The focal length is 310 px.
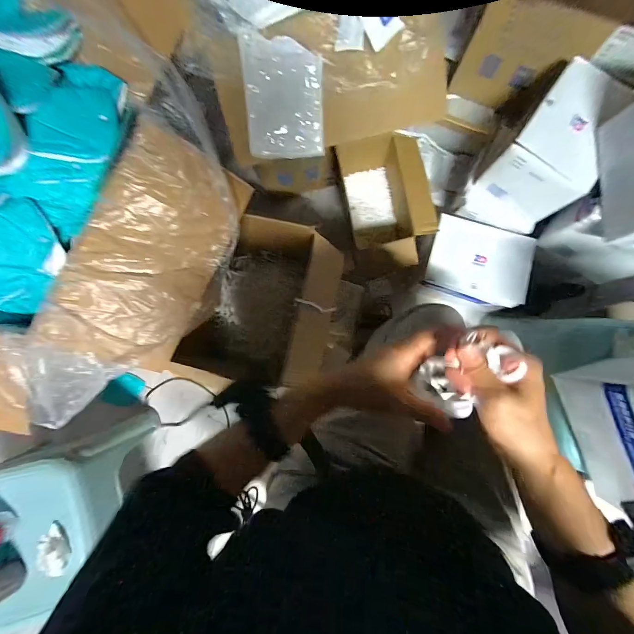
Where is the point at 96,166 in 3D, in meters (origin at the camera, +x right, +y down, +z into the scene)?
(-0.329, -0.225, 0.457)

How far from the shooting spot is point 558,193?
683 millimetres

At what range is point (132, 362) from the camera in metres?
0.51

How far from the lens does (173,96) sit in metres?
0.49

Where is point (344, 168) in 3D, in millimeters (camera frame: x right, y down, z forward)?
(101, -536, 1105)

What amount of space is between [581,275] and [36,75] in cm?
116.5

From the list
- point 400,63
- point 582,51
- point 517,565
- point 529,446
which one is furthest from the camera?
point 582,51

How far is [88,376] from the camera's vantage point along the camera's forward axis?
1.590 feet

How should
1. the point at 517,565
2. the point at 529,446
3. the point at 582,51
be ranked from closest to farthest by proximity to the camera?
the point at 529,446 < the point at 517,565 < the point at 582,51

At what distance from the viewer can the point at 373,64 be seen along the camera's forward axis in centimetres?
49.5

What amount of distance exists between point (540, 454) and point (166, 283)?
1.758 ft

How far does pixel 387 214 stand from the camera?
0.94 metres

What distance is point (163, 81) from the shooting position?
1.603 ft

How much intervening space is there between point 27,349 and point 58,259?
14.0cm

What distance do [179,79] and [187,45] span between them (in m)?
0.05

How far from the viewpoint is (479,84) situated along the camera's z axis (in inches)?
32.40

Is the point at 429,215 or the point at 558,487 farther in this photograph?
the point at 429,215

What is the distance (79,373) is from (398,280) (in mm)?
806

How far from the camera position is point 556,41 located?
68.8 centimetres

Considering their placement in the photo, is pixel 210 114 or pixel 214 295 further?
pixel 214 295

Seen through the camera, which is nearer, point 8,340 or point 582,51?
point 8,340

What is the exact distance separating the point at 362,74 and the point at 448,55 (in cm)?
49.7

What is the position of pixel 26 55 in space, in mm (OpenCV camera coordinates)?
(-419, -377, 439)
